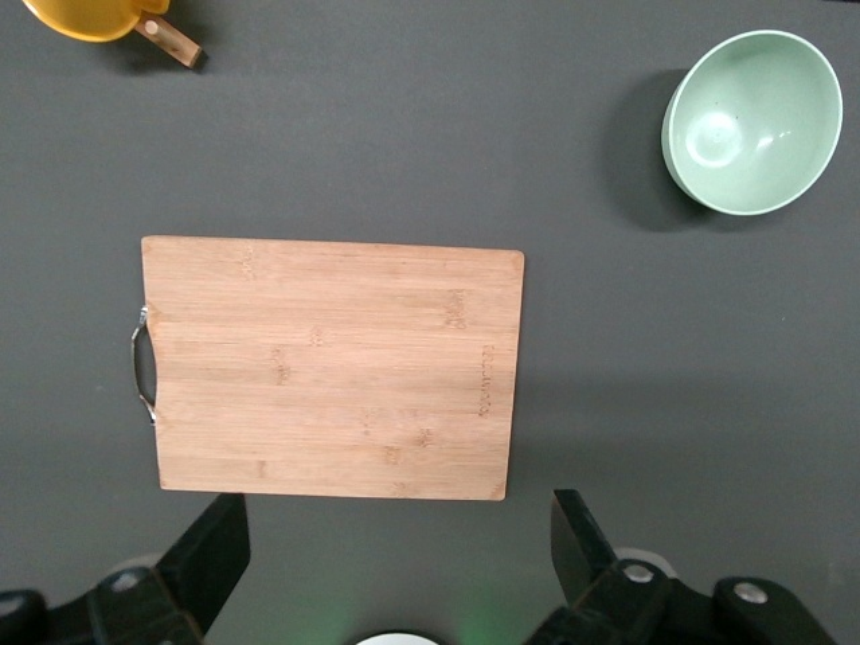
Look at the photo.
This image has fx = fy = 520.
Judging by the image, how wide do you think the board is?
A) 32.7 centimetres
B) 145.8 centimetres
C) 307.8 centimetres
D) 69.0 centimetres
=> A
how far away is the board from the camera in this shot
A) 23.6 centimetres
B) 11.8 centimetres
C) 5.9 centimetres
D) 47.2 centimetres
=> D
